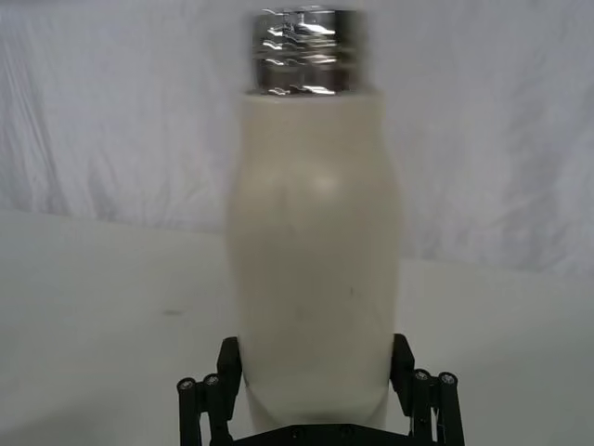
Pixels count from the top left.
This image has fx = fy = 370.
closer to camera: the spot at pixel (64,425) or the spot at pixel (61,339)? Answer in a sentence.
Of the spot at pixel (64,425) and the spot at pixel (61,339), the lower depth value goes to the spot at pixel (64,425).
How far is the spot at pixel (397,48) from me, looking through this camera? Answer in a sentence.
The spot at pixel (397,48) is at a depth of 39.4 cm.
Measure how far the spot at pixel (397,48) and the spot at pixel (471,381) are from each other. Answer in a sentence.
The Euclidean distance from the spot at pixel (397,48) to the spot at pixel (471,381) measures 33.3 cm.
